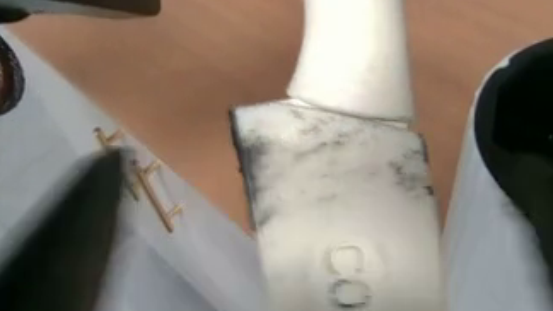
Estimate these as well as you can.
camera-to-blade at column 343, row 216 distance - 12 centimeters
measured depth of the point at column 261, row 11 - 73 centimeters
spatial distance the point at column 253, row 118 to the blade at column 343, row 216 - 3 centimeters
